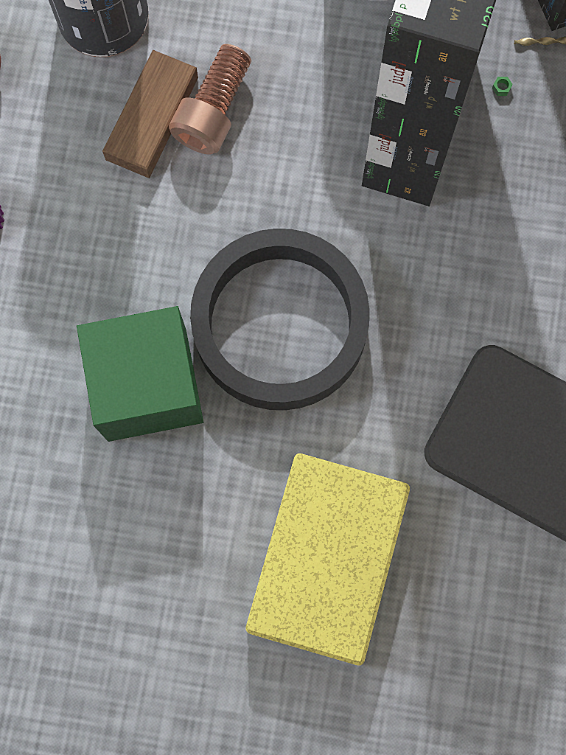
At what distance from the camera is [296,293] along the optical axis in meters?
0.68

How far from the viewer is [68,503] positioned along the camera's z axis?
66.0cm

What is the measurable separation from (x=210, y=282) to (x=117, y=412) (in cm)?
9.2

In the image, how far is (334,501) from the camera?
2.077ft

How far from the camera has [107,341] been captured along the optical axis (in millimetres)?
624

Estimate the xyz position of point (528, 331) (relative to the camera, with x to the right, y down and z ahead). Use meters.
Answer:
(0.135, -0.025, 0.678)

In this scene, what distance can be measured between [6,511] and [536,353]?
299mm

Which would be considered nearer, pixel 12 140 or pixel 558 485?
pixel 558 485

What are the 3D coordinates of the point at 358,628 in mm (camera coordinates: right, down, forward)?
(38, 126, 620)

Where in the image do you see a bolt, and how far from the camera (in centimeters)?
[211, 103], 68.1 centimeters

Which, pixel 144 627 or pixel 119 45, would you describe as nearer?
pixel 144 627

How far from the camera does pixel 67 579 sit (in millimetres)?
651

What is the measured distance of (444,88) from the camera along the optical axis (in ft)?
1.80

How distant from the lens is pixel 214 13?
0.72m

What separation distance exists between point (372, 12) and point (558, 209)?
0.16 m

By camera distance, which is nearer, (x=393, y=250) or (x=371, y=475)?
(x=371, y=475)

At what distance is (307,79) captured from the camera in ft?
2.33

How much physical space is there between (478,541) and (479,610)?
0.117 feet
